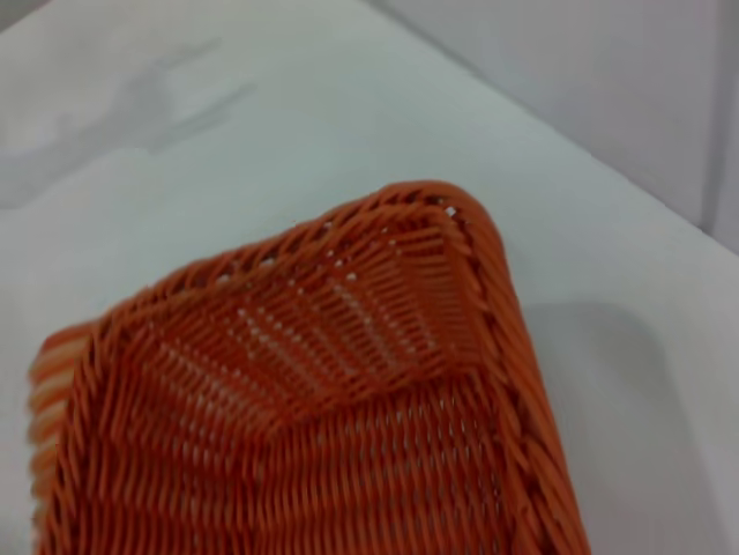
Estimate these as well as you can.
<question>Can you tell me which is farther away, the surface at <230, 434> or the surface at <523, 117>? Use a full sentence.</question>
<answer>Of the pair the surface at <230, 434> and the surface at <523, 117>, the one farther out is the surface at <523, 117>.</answer>
<question>Can you tell me which is farther away, the surface at <46, 171> or the surface at <290, 378>? Use a full sentence.</question>
<answer>Of the pair the surface at <46, 171> and the surface at <290, 378>, the one farther out is the surface at <46, 171>.</answer>
<question>Can you tell me which is farther away, the surface at <596, 186> or the surface at <423, 86>? Use a full sentence.</question>
<answer>Of the pair the surface at <596, 186> and the surface at <423, 86>, the one farther out is the surface at <423, 86>.</answer>
<question>Looking at this photo, what's the depth of the surface at <404, 84>? No need to be exact. Use a full sentence.</question>
<answer>Along the camera's viewing axis, the surface at <404, 84> is 48 cm out.</answer>
<question>The surface at <423, 86> is how far from the surface at <290, 378>? No need to be exact. Use a full sentence.</question>
<answer>As the crow flies, the surface at <290, 378> to the surface at <423, 86> is 23 cm.</answer>
<question>How long would a straight line from the surface at <596, 186> to the surface at <230, 434> be? No need to be exact. Use a full sentence.</question>
<answer>The surface at <596, 186> and the surface at <230, 434> are 24 cm apart.</answer>
<question>Can you measure the surface at <523, 117> to the surface at <404, 84>? No need to be exact. Use a full sentence.</question>
<answer>The distance separating the surface at <523, 117> and the surface at <404, 84> is roughly 9 cm.</answer>
